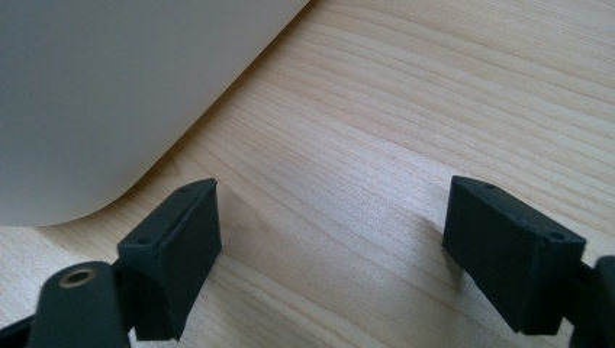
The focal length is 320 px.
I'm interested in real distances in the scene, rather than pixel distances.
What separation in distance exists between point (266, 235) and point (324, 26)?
0.373 feet

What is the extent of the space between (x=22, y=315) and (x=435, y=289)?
0.145m

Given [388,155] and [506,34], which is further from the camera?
[506,34]

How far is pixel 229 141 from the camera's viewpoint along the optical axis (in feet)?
0.459

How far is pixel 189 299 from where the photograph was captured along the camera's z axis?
74 mm

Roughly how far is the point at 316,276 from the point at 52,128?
0.093 meters

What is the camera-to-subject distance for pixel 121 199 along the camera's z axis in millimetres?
131

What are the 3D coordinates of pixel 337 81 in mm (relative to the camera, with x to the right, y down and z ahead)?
(14, -43, 148)

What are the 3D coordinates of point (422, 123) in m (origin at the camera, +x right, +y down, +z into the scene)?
(0.050, -0.021, 0.135)

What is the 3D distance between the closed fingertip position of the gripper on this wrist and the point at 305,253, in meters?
0.025

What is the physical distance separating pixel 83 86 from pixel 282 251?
0.082 m

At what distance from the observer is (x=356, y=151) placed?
0.134m

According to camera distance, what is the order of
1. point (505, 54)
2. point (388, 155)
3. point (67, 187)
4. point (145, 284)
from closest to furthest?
point (145, 284) → point (67, 187) → point (388, 155) → point (505, 54)

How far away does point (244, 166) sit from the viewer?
0.440 feet

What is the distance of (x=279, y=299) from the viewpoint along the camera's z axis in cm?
11.0

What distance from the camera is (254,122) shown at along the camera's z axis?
5.65 inches

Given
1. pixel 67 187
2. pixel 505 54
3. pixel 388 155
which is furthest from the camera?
pixel 505 54

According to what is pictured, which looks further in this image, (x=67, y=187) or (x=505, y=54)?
(x=505, y=54)

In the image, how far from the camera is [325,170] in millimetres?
131

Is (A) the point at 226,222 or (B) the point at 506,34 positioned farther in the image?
(B) the point at 506,34

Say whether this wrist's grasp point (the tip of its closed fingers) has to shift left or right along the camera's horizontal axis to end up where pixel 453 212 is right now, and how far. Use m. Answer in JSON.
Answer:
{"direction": "right", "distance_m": 0.033}

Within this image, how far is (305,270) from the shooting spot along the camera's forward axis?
11.4cm

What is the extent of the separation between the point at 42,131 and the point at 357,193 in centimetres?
10.3

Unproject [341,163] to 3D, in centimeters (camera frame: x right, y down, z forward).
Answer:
(1.5, -0.4, 13.3)

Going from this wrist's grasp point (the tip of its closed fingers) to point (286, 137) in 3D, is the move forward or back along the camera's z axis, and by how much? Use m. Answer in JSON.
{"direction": "forward", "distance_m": 0.027}

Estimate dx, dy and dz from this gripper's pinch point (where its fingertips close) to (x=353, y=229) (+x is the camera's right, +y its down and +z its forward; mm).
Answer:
(9, 15, 8)

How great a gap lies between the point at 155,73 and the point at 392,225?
0.330 ft
